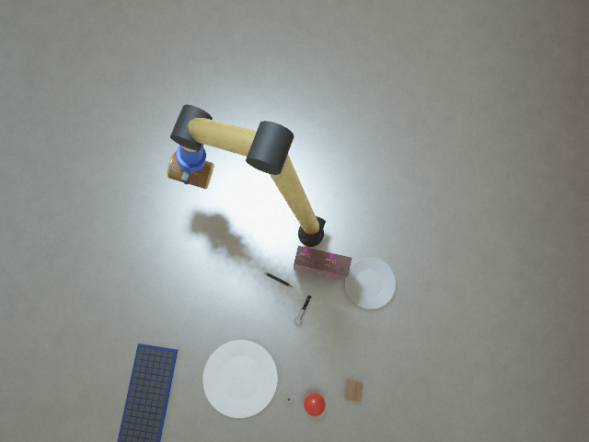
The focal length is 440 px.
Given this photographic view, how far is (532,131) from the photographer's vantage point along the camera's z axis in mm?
1590

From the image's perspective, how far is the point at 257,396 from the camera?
4.615 feet

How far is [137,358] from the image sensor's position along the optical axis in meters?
1.418

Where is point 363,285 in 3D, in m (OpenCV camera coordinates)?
(0.232, 0.217, 1.478)

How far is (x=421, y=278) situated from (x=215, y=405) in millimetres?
784

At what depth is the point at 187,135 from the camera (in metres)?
0.907

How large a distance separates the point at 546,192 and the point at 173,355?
1.383 meters

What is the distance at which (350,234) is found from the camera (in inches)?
59.62

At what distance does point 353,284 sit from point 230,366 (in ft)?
1.576

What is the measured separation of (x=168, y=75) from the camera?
161.8 cm

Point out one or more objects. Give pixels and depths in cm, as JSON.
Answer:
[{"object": "plate", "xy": [239, 378], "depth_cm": 141.9}, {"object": "keyboard", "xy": [147, 394], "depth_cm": 139.8}, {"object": "box", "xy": [322, 263], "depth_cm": 128.3}, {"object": "block", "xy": [353, 390], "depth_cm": 139.2}]

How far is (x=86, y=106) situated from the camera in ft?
5.225

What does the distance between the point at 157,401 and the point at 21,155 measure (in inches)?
38.37

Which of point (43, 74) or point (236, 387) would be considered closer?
point (236, 387)

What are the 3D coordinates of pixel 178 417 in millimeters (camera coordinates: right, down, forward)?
(-369, 622, 1400)

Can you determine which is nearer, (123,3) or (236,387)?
(236,387)

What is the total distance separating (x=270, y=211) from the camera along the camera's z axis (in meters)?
1.527
